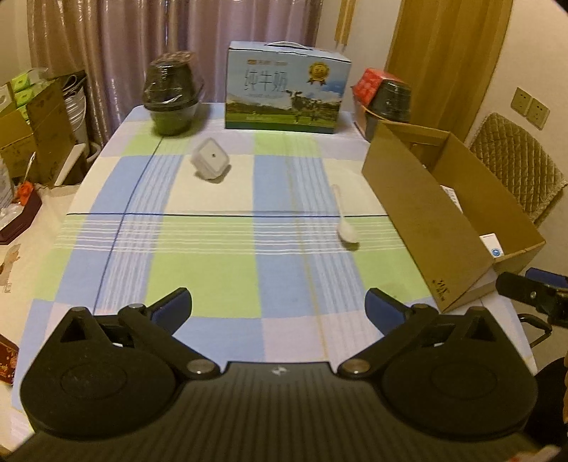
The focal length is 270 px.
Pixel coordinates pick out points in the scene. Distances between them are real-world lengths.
Q1. So how far is point (226, 25) from point (139, 143)?
A1. 1.084 meters

Q2. Estimate how far point (157, 77) lies from point (259, 87) in the physical scene.
A2. 0.223 meters

Q3. Point (387, 234) or point (259, 87): which one is nearer the camera?
A3. point (387, 234)

Q4. From where this photo was taken, how far away is point (157, 77)?
A4. 0.433 meters

Q5. Compute the depth of point (221, 160) in camera coordinates.
A5. 0.465 meters

Q6. point (146, 388) further than 0.1 meters from cam
True or false?
A6. false

